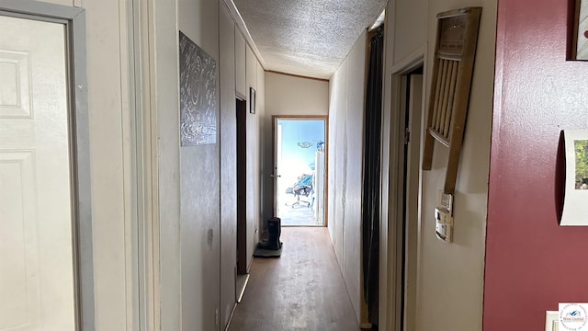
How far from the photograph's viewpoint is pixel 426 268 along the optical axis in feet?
5.50

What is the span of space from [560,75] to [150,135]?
116cm

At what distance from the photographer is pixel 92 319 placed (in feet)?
3.22

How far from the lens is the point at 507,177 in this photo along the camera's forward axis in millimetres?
1117

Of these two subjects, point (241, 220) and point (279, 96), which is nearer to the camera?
point (241, 220)

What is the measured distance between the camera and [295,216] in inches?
314

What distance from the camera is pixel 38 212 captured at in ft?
3.06

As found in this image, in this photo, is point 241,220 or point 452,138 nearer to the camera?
point 452,138

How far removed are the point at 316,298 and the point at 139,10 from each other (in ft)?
11.1

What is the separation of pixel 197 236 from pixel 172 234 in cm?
104

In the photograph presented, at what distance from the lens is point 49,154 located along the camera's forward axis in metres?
0.93

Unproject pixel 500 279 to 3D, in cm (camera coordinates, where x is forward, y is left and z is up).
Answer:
(114, -60, -33)

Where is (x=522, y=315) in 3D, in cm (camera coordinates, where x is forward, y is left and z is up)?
(116, -68, -45)

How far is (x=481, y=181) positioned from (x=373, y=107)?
1892 millimetres

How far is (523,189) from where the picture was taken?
1.12m

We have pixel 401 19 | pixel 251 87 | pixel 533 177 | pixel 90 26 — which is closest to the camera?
pixel 90 26

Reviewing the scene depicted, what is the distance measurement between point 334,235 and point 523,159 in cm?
434

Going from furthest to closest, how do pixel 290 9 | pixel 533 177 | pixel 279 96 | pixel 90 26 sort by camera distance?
pixel 279 96 > pixel 290 9 > pixel 533 177 > pixel 90 26

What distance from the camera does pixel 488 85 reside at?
1131mm

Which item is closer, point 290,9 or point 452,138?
point 452,138

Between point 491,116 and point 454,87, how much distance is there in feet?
0.77

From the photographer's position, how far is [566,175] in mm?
1101

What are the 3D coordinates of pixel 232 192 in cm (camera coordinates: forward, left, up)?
(361, 56, -25)
